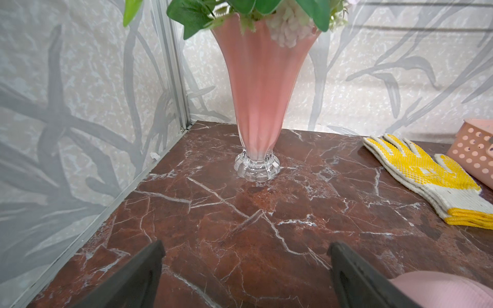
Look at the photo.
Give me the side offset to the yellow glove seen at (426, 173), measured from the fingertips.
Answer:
34.0 cm right.
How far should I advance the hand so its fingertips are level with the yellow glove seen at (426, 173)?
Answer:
21.0 cm.
